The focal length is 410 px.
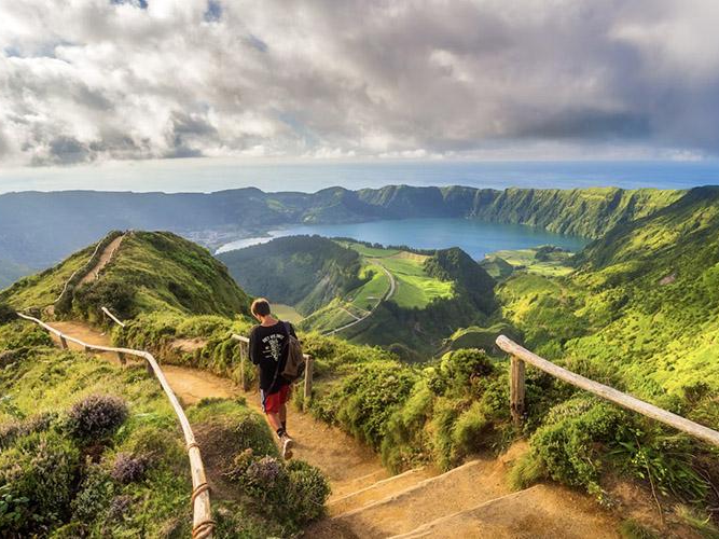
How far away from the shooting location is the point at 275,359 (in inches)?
313

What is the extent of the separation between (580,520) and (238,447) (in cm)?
489

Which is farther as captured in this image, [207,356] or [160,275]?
[160,275]

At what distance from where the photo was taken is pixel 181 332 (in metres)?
18.8

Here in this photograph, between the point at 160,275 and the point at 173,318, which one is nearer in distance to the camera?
the point at 173,318

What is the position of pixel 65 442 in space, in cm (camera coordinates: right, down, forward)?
(-421, 248, 587)

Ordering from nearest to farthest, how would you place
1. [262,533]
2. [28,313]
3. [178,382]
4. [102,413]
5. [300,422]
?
[262,533] → [102,413] → [300,422] → [178,382] → [28,313]

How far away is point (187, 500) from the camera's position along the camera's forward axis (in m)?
5.03

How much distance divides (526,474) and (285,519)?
3.65 m

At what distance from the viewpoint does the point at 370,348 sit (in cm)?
1832

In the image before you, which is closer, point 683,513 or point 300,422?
point 683,513

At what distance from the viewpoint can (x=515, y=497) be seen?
5860mm

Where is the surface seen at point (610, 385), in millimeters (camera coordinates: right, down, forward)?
(4450, 2066, 7168)

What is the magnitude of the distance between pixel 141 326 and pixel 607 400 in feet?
66.3

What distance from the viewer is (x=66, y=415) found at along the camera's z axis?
6.40 meters

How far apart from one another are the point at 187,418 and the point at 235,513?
2.30m

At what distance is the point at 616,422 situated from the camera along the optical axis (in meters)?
6.00

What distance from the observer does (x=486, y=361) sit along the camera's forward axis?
28.5ft

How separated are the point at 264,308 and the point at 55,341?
2021cm

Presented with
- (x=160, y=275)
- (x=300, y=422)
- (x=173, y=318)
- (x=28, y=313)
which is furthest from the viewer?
(x=160, y=275)

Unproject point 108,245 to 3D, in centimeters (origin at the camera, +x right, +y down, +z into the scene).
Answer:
(-2693, -253, 4397)

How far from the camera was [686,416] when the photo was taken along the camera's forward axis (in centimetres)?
665

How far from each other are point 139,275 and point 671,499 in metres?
35.0
